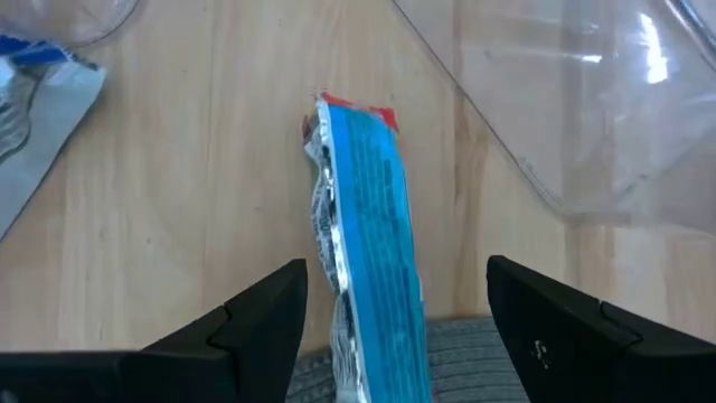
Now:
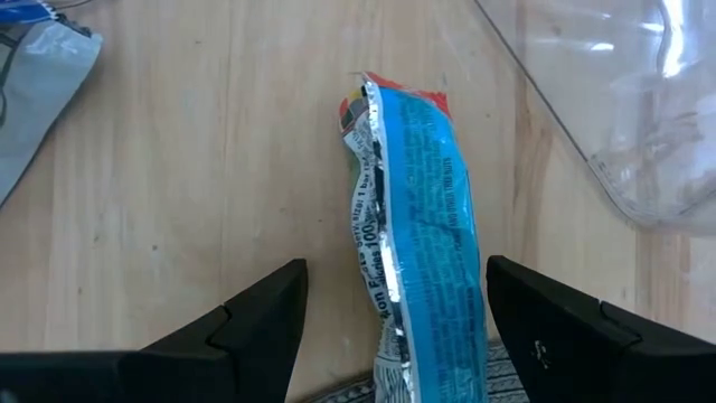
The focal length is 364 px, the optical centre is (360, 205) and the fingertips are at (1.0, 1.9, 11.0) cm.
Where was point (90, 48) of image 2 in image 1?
[96, 79]
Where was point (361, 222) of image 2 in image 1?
[318, 215]
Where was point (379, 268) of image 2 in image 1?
[332, 254]
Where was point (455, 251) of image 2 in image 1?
[394, 238]
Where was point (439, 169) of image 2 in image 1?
[380, 171]
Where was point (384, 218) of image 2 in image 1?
[334, 211]
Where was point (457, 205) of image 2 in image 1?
[395, 199]
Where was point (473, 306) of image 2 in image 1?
[408, 282]
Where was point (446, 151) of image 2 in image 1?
[386, 156]
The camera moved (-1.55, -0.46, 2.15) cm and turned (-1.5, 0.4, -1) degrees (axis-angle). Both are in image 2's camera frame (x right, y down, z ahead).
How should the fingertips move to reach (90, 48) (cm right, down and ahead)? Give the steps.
Same point in image 1: (96, 79)
Lens distortion: small
Corrected for the turn = (96, 79) rotated by (1.5, -0.4, 1) degrees = (92, 63)
Disparity in y = 63 - 48 = 15 px
Pixels from centre = 63 - 205 = -142 px
Depth = (focal length * move down - pixels from centre * move ahead) / disparity = (364 * (-0.46) - (-142) * 2.15) / 15 = (-167.44 - (-305.3)) / 15 = 137.86 / 15 = 9.2 cm
Right of the camera ~ -7.0 cm
Down from the camera ~ -4.0 cm
Offset = (right, down, depth) - fingertips = (-7.0, -4.0, 9.2) - (1.0, 1.9, 11.0) = (-8.0, -5.9, -1.8) cm
Would the fingertips close on that exact spot? no
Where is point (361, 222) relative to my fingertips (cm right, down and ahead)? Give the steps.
Same point in image 1: (318, 215)
Lens distortion: small
Corrected for the turn = (318, 215) rotated by (1.5, -0.4, 1) degrees = (315, 205)
Disparity in x = 315 - 361 = -46 px
Pixels from centre = 315 - 360 = -45 px
Depth = (focal length * move right - pixels from centre * move ahead) / disparity = (364 * (-1.55) - (-45) * 2.15) / (-46) = (-564.2 - (-96.75)) / (-46) = -467.45 / (-46) = 10.2 cm
Right of the camera = (x - centre x) * depth / focal length = (361 - 360) * 10.2 / 364 = 0.0 cm
Down from the camera = (y - centre y) * depth / focal length = (222 - 205) * 10.2 / 364 = 0.5 cm
Offset = (right, down, depth) - fingertips = (0.0, 0.5, 10.2) - (1.0, 1.9, 11.0) = (-1.0, -1.4, -0.8) cm
Would the fingertips close on that exact spot? maybe
